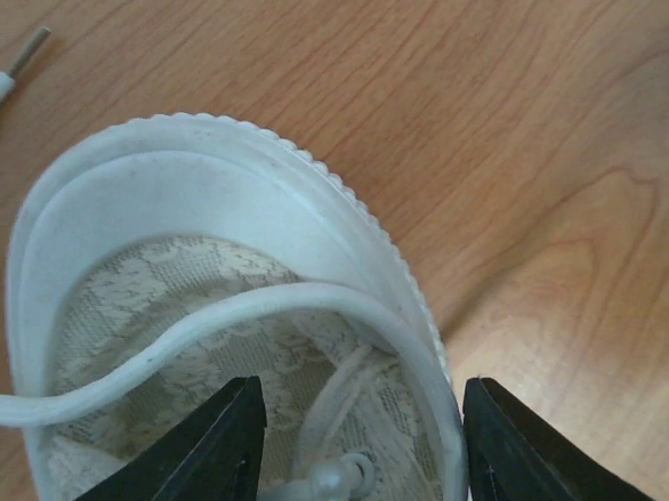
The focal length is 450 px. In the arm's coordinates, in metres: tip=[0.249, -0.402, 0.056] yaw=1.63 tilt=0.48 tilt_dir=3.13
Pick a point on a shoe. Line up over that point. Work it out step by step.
Shoe: at (188, 256)
Where the gripper would land: (364, 405)
Error right in the picture ≈ -0.035 m
Error up in the picture ≈ 0.032 m
Picture right, in the arm's axes = (cos(yaw), sin(yaw)) = (cos(1.63), sin(1.63)) = (-0.059, 0.998)
Picture up, in the arm's axes = (-sin(yaw), cos(yaw)) = (-0.998, -0.059)
Move = error right · picture right + error up · picture up = -0.035 · (-0.059, 0.998) + 0.032 · (-0.998, -0.059) = (-0.030, -0.037) m
New position = tip + move = (0.249, -0.402) + (-0.030, -0.037) = (0.219, -0.439) m
Distance to move = √((-0.030)² + (-0.037)²) = 0.048 m
Lined up before moving (within 0.02 m)? 0.048 ≥ 0.02, so no
